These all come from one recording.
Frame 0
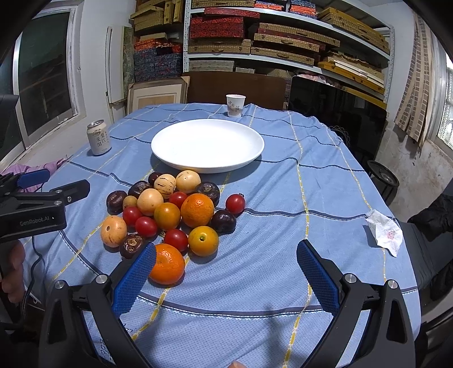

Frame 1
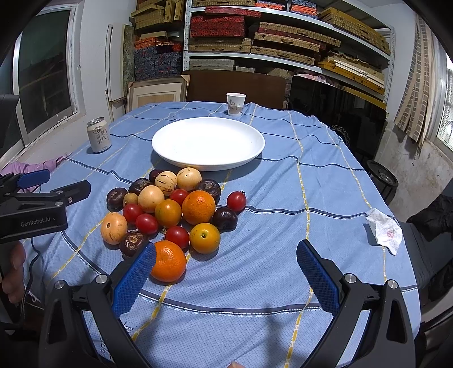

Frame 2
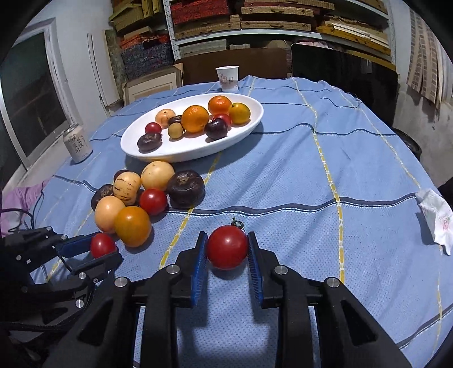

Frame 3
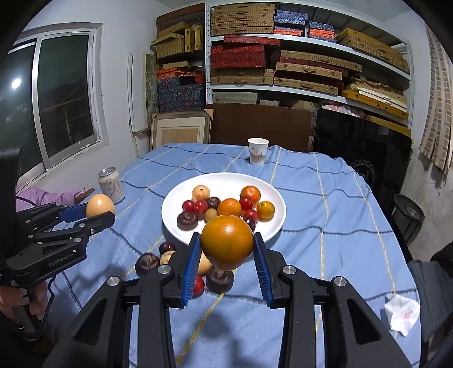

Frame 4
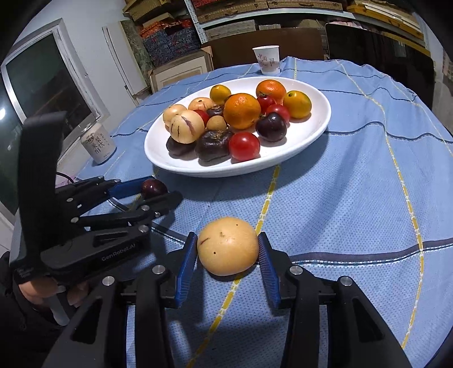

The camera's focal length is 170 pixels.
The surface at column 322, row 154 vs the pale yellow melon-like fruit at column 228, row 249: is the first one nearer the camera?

no

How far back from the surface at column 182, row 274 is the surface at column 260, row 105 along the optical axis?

0.12m

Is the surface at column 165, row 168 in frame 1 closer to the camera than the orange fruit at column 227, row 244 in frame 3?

no

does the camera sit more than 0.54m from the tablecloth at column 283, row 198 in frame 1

no

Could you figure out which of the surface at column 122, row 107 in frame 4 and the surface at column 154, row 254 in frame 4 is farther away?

the surface at column 122, row 107 in frame 4

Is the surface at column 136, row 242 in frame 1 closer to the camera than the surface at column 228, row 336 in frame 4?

no

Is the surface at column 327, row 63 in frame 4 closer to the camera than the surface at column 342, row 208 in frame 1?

no

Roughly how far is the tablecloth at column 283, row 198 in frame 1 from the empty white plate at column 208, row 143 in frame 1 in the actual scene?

0.23m

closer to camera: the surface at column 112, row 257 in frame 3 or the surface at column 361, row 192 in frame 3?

the surface at column 112, row 257 in frame 3

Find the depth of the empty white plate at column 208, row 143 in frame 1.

0.41m

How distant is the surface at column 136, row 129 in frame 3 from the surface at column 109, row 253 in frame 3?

1.54m

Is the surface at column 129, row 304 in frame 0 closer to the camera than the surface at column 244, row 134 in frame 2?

yes

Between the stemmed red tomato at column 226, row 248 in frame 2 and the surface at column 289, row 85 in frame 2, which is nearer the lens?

the stemmed red tomato at column 226, row 248 in frame 2

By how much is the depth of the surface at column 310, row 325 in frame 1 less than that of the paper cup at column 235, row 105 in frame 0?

0.46m

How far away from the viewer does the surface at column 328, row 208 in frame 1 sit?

0.27m

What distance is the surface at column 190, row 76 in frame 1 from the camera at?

1.23m

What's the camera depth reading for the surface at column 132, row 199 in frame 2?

0.18m

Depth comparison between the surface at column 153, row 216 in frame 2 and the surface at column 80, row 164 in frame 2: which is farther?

the surface at column 80, row 164 in frame 2

